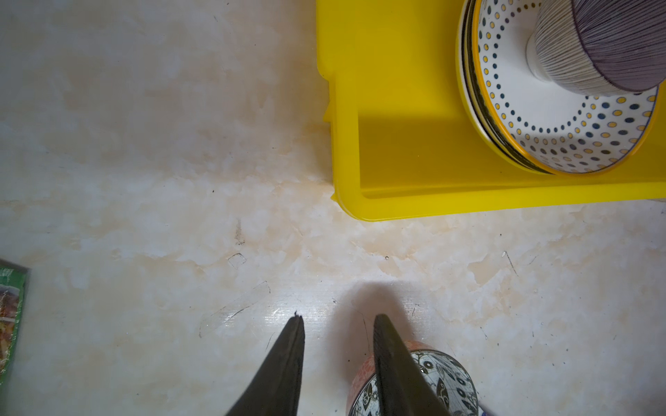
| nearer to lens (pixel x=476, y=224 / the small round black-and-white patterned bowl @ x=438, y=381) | small round black-and-white patterned bowl @ x=438, y=381 |
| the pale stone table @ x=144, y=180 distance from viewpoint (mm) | 192 |
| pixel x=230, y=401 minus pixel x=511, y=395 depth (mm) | -65 |
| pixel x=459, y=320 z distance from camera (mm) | 259 |
